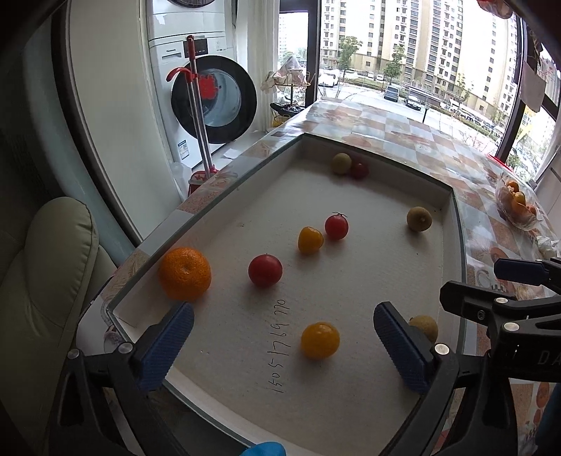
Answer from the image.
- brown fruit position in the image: column 419, row 219
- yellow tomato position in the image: column 320, row 340
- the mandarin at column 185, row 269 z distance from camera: 13cm
